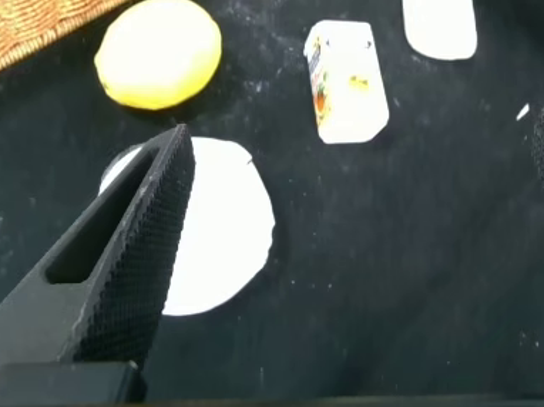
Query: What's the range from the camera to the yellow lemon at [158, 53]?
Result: 27.5 centimeters.
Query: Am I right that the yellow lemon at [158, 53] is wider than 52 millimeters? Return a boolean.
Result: True
